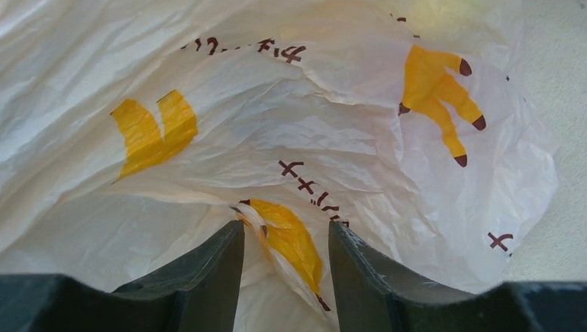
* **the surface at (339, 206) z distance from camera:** 17.4 cm
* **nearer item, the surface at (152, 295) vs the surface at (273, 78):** the surface at (152, 295)
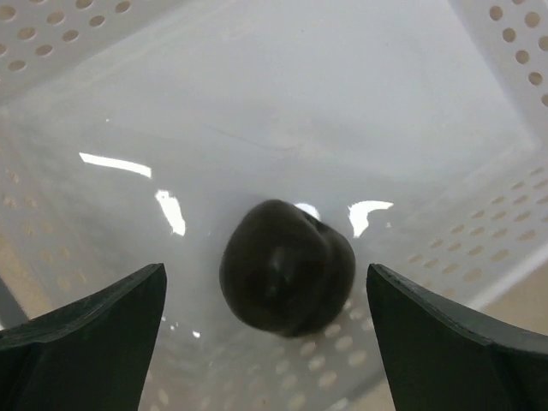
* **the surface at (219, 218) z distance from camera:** 20.3 cm
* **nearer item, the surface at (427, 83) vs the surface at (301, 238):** the surface at (301, 238)
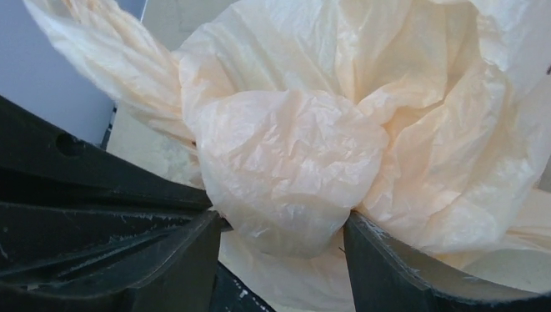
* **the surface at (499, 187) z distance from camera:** 13.4 cm
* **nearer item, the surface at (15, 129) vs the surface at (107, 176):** the surface at (15, 129)
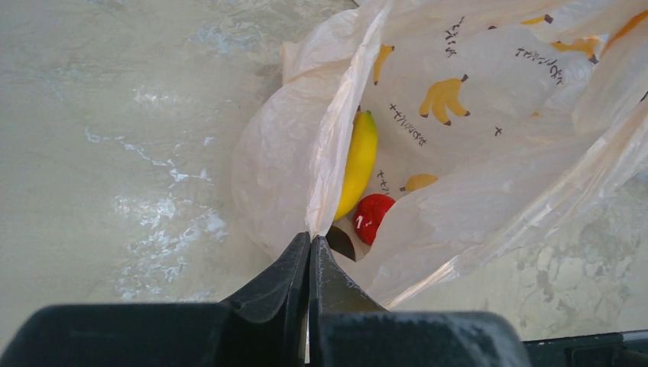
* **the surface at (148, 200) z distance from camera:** 33.0 cm
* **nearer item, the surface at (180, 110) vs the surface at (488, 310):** the surface at (180, 110)
